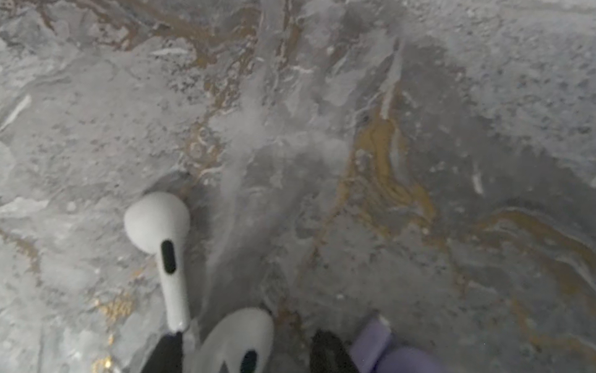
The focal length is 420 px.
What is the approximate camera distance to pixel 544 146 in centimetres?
12.3

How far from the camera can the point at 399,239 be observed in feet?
0.39

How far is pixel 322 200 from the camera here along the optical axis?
0.12 m

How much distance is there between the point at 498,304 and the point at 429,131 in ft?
0.15

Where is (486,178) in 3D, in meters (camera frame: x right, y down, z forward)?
(0.050, -0.003, 0.121)

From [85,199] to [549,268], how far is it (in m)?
0.13

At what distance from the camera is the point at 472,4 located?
0.400 ft

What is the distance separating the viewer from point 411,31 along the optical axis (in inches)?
4.73

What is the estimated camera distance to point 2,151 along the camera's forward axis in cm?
10.9

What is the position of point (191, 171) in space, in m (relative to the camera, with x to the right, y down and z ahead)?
(-0.030, -0.004, 0.114)

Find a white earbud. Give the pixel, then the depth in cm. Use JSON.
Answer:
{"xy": [234, 353], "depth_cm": 11.2}

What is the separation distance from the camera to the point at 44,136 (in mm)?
110

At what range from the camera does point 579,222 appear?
123 mm

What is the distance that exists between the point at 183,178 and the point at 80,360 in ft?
0.17

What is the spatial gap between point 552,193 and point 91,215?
4.94 inches
